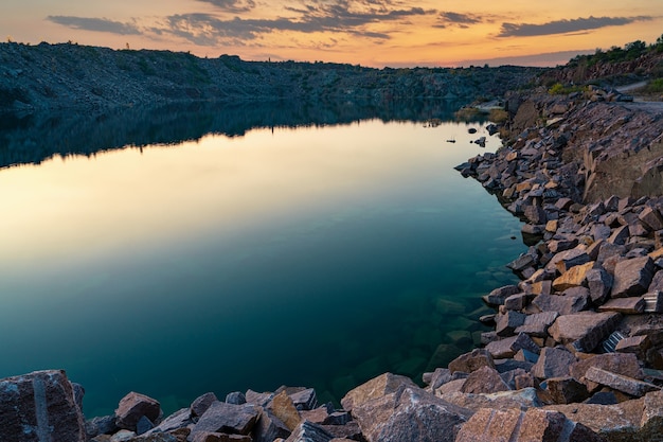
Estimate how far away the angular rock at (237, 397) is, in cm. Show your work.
Edges: (224, 399), (245, 399)
True size ≈ 34.3 cm
Size in the image = 245 − 224 = 21 px
Focal length ≈ 480 px
Depth = focal length × true size / size in the image = 480 × 34.3 / 21 = 784.0 cm
